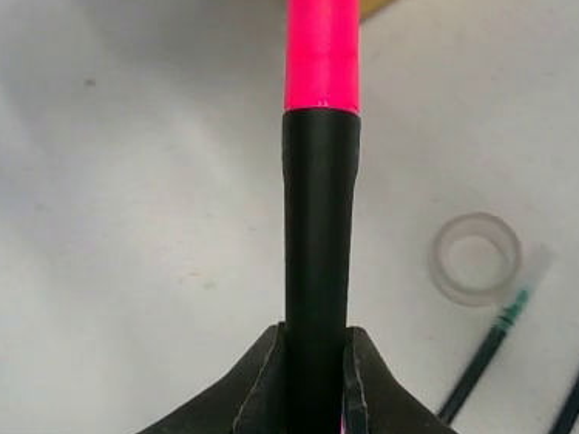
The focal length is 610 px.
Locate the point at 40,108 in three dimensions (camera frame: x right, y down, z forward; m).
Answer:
(-0.186, -0.080, 0.481)

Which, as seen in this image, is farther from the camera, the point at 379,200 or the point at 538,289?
the point at 379,200

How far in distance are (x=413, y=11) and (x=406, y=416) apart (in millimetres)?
409

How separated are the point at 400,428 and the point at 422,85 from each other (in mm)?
362

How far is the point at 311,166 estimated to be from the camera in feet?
0.414

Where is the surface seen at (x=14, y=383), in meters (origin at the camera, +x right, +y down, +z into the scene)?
(-0.170, 0.104, 0.380)

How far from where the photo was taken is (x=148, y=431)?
0.084 meters

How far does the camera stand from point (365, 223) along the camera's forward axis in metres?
0.378

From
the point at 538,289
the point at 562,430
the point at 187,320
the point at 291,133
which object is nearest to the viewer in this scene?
the point at 291,133

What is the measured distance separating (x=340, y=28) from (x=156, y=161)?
1.063ft

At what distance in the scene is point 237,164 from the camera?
1.374 feet

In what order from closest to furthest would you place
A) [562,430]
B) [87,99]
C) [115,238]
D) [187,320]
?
1. [562,430]
2. [187,320]
3. [115,238]
4. [87,99]

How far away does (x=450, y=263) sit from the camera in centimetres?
35.3

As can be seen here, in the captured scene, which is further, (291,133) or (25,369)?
(25,369)

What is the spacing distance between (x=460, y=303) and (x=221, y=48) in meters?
0.263

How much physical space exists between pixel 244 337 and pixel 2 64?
12.49 inches

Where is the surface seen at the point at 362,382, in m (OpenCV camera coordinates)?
(0.013, 0.029, 0.103)

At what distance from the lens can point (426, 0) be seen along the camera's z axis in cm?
44.8

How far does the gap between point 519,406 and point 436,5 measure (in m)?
0.289

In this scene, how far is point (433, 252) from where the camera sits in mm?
359

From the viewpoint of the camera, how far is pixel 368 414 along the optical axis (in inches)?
3.44

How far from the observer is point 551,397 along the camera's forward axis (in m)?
0.306

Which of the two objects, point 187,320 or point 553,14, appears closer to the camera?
point 187,320
